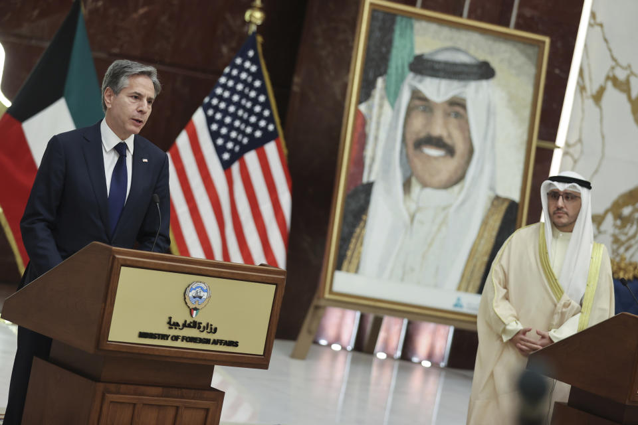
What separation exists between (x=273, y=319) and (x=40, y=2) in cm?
975

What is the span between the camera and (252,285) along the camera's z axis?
14.3 feet

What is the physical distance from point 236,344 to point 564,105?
36.2ft

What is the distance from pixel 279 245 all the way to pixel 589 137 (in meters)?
3.40

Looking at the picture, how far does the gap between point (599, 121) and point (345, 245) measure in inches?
122

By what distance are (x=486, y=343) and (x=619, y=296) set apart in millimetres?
4011

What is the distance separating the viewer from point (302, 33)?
14.6 meters

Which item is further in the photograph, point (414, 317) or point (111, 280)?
point (414, 317)

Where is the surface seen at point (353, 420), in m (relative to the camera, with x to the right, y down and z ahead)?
(0.20, 1.20, 9.04)

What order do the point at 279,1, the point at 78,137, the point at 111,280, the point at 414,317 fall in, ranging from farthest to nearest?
the point at 279,1
the point at 414,317
the point at 78,137
the point at 111,280

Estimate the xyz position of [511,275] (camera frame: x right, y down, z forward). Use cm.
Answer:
(98, 32, 798)

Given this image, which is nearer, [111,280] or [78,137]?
[111,280]

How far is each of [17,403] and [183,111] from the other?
9.60 m

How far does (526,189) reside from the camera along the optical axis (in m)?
12.9

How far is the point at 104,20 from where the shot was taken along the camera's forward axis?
1386 cm

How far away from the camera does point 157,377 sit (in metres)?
4.45

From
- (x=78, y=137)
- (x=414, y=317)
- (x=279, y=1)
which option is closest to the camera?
(x=78, y=137)

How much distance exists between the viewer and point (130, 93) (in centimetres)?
493

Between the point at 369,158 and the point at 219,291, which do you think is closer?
the point at 219,291

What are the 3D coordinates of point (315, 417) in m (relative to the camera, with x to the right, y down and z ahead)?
(-0.02, 1.16, 8.90)

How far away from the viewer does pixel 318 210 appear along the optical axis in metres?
14.8

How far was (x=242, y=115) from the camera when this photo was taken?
41.9 ft

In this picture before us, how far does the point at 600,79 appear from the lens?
46.8 feet
